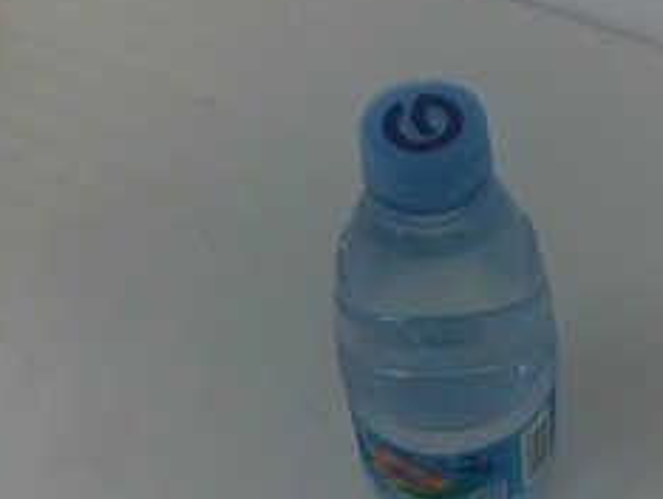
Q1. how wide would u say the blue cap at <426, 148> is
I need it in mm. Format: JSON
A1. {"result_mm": 30}

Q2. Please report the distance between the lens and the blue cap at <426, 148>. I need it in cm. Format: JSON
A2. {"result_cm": 29}

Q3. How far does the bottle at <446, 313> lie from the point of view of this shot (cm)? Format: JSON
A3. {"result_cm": 33}

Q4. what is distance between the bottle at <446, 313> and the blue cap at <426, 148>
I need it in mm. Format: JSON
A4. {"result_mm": 52}

